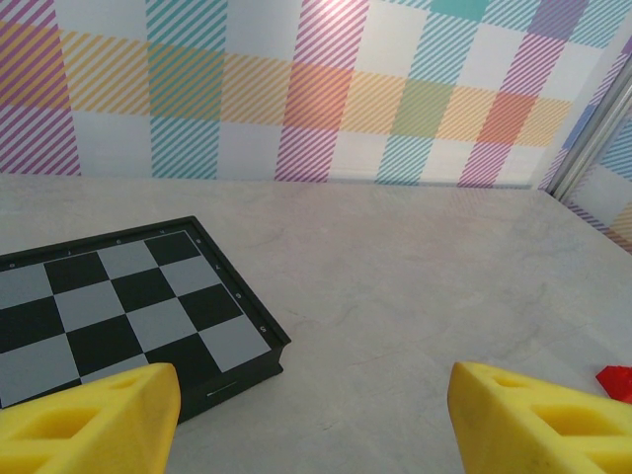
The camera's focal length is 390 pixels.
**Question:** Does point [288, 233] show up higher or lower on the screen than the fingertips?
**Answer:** higher

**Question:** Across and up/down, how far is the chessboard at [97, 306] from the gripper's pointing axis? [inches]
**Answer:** left by 6; down by 4

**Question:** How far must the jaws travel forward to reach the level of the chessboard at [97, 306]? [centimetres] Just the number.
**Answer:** 17

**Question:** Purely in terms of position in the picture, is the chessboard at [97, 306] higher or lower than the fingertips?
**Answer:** higher

